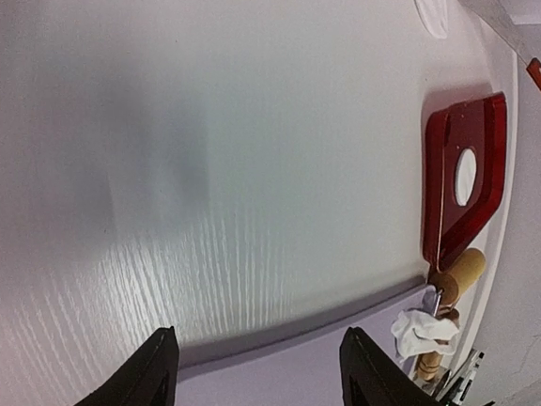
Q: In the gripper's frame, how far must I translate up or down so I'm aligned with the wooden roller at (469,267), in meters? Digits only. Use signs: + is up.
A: -0.127
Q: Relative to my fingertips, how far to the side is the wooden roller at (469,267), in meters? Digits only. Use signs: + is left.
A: -0.226
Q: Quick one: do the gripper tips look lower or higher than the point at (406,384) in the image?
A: higher
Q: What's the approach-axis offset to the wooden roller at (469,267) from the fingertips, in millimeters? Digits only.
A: 163
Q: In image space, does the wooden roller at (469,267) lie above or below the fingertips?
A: above
